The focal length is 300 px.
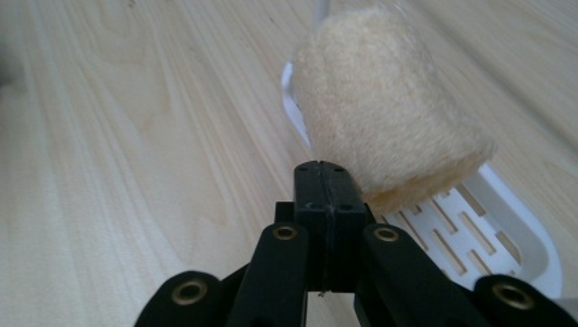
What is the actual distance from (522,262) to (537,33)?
16.3 centimetres

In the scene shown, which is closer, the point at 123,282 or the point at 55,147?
the point at 123,282

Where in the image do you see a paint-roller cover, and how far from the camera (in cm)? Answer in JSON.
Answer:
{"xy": [387, 111], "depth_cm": 10.7}

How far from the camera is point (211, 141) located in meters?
0.167

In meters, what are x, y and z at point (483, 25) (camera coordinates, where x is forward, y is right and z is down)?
(0.205, 0.136, -0.097)

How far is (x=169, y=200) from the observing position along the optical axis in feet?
0.500

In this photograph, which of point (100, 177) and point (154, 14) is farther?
point (154, 14)

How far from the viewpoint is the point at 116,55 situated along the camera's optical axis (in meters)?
0.196

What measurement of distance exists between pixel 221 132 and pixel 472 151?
123 mm

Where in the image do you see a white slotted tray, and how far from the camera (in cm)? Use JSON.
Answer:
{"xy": [492, 239], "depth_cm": 14.0}

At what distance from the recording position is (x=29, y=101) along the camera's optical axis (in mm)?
182

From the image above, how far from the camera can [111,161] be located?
0.162 meters

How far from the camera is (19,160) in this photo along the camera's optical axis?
16.5cm

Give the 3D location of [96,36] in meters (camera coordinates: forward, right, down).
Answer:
(0.204, -0.134, -0.089)

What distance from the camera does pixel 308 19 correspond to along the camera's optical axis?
0.682 feet

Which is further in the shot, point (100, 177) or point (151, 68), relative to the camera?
point (151, 68)

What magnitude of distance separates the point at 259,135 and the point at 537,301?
0.137m

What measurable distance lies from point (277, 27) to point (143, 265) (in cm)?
16.7

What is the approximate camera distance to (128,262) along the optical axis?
140 millimetres
